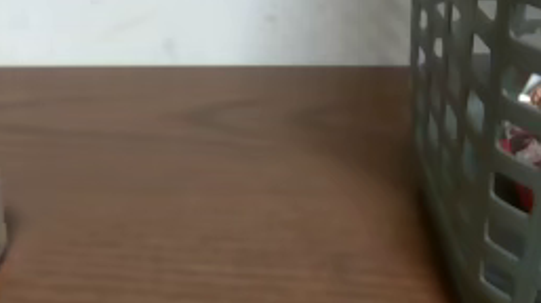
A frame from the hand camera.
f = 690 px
Please determine how far apart point <154, 177> and point <363, 209> are. Give it in centimeters. Digits only.
=> 13.9
depth from camera for point <154, 177>
Give it in centimeters. Digits only.
=> 45.7
Between point <253, 43> and point <455, 38>, what's the distance in centimeters? Digits only.
=> 32.4
Check whether the distance from the camera to point <455, 38> exceeds 10 centimetres. Return a boolean.
=> True
What's the camera depth reading for point <253, 43> in centimeters? Digits only.
=> 61.5
